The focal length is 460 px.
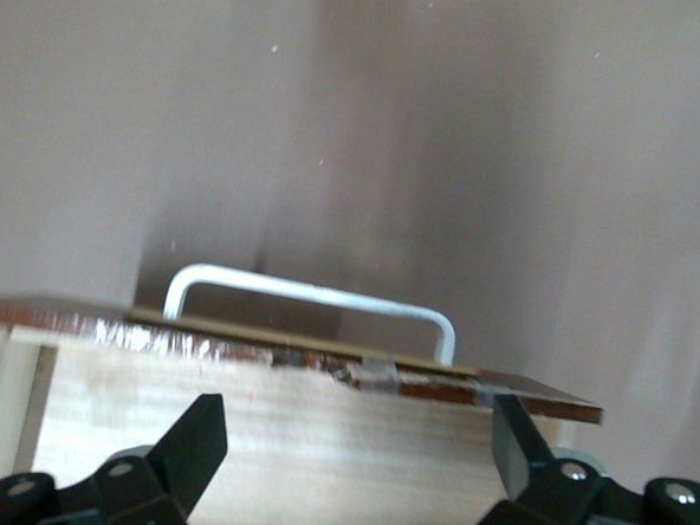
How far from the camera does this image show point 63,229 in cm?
37.8

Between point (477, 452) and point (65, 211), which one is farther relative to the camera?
point (65, 211)

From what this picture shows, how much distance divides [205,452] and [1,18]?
41.2 centimetres

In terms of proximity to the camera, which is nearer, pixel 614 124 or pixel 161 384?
pixel 161 384

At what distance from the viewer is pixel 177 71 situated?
38.6 centimetres

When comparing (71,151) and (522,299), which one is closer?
(71,151)

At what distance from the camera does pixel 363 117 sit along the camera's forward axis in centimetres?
40.9

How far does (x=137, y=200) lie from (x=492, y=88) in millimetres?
330

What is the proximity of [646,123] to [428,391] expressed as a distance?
400 mm

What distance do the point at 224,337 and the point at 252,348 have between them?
1.5 cm

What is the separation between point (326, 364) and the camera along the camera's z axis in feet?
0.70

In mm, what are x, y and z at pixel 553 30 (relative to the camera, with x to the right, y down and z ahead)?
(193, -219, 431)

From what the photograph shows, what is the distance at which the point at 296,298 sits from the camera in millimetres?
403

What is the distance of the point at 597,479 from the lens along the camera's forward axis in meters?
0.09

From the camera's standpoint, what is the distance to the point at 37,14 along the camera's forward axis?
371 mm

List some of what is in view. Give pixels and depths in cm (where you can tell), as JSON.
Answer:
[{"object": "handle", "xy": [313, 296]}, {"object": "pale tray", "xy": [309, 422], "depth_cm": 29.3}]

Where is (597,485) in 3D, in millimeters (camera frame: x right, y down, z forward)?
(52, 46, 93)

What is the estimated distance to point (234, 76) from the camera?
1.288ft
